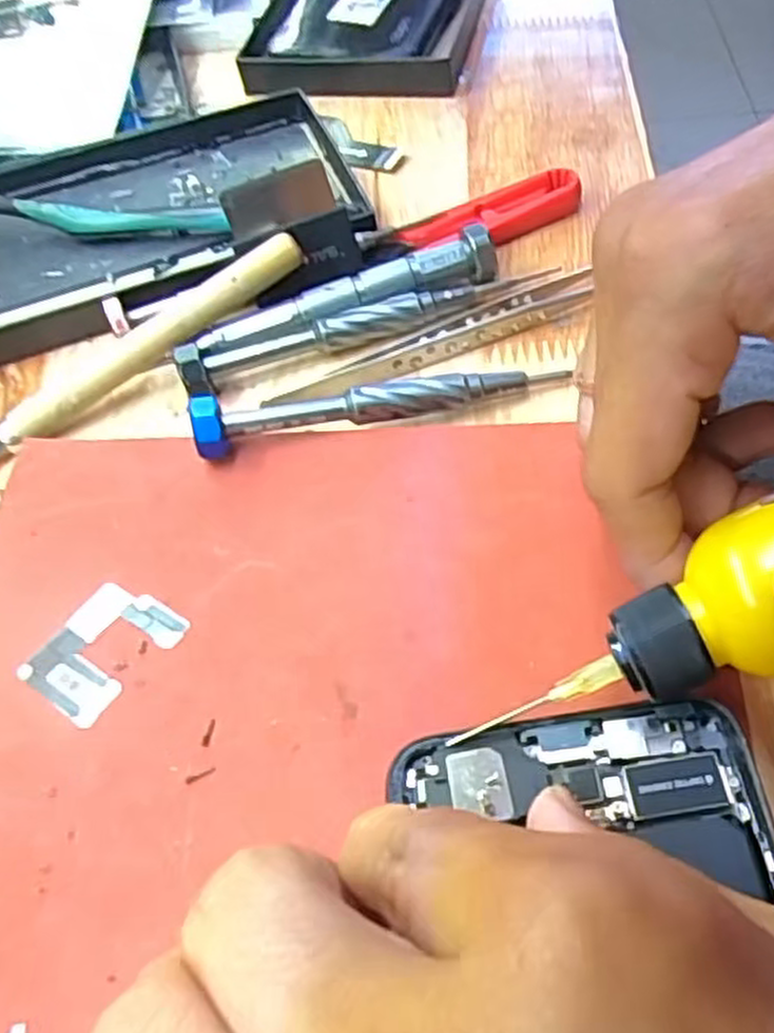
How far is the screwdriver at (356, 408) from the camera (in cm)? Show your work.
Opposite edges: (187, 413), (568, 380)
Actual size across the line of sight ≈ 11.1 cm
Size in pixels = √((568 − 187)² + (413 − 380)²) = 382 px
Focal length ≈ 820 px
Depth = focal length × actual size ÷ size in pixels = 820 × 11.1 ÷ 382 = 23.8 cm
